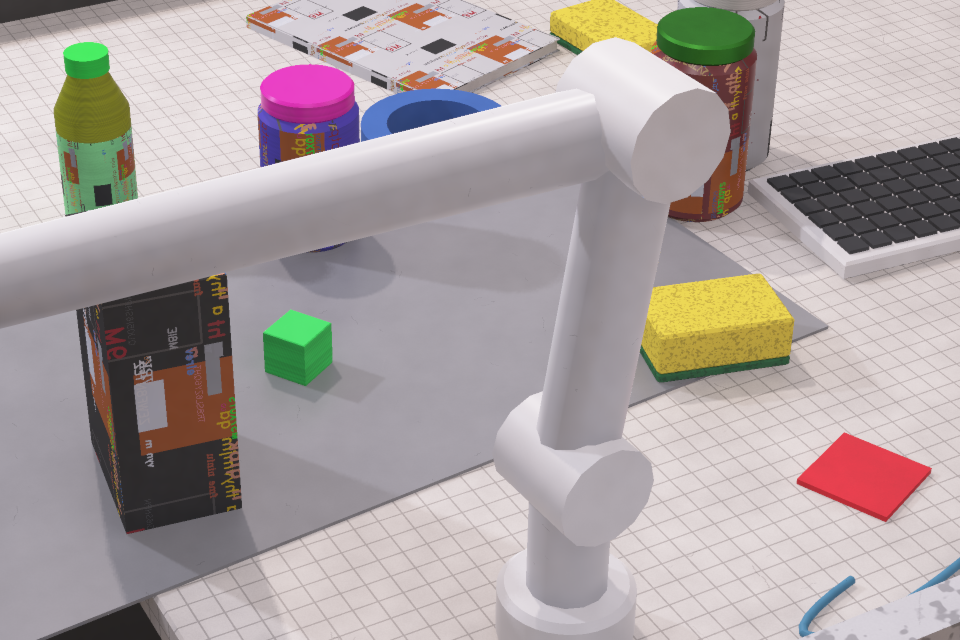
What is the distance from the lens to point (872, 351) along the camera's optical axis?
4.286 feet

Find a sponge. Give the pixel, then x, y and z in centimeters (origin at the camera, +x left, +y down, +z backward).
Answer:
(715,328), at (-14.9, 0.5, -125.8)

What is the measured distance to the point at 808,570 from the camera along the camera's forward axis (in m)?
1.121

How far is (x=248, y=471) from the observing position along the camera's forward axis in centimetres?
118.6

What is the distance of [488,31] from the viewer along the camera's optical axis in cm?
168.1

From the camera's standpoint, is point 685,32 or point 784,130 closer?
point 685,32

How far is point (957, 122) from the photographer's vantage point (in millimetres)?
1579

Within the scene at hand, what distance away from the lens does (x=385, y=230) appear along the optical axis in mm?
928

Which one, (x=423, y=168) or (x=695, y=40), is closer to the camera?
(x=423, y=168)

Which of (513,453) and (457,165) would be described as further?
(513,453)

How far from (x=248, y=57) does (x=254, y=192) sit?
766 mm

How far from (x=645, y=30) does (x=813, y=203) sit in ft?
0.949

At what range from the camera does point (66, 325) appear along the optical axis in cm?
131.4

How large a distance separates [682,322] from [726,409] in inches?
2.44

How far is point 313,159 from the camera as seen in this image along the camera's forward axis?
92.2 centimetres

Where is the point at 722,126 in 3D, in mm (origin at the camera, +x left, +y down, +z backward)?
(-111, -89, -912)

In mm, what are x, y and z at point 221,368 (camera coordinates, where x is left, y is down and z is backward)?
(143, 27, -1099)

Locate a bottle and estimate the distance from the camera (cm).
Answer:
[93,133], 134.8 cm

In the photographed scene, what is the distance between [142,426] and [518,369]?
278mm
